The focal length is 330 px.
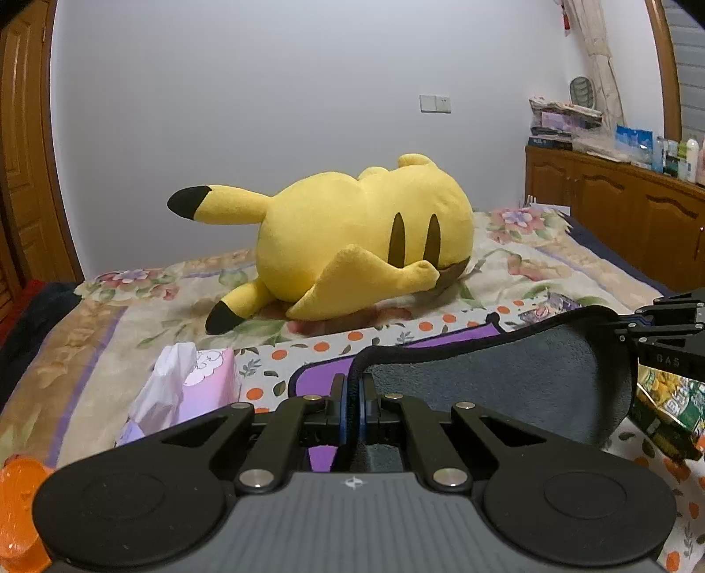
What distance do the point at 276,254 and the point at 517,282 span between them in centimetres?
44.8

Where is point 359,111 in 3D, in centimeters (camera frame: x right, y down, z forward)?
(1.5, -89.8, 133.2)

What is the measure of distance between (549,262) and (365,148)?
42.00 inches

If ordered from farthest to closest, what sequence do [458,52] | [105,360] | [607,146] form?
1. [458,52]
2. [607,146]
3. [105,360]

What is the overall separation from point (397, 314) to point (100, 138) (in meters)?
1.624

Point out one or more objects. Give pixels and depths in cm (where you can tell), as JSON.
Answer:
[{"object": "towel", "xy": [507, 379], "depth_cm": 19.5}, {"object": "bed", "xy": [551, 260], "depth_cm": 67.6}, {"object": "wooden cabinet", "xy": [617, 207], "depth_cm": 105.0}, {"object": "pink tissue pack", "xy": [193, 384], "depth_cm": 27.9}, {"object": "white wall", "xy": [286, 88], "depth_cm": 121.2}, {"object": "yellow plush toy", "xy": [343, 238]}]

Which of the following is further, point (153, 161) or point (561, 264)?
point (153, 161)

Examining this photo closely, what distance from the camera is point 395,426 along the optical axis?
0.099m

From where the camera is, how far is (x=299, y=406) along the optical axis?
98 millimetres

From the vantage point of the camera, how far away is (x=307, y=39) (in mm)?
1112

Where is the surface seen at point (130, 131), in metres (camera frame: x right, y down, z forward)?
(-1.052, -0.813, 1.099)

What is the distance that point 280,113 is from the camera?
126.0 cm

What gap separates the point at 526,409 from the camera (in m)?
0.191

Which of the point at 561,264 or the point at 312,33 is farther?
the point at 312,33

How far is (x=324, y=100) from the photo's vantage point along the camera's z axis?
50.18 inches

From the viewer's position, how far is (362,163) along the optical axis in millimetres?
1455

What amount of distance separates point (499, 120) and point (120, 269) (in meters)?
2.178

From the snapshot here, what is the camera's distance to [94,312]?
0.517 meters
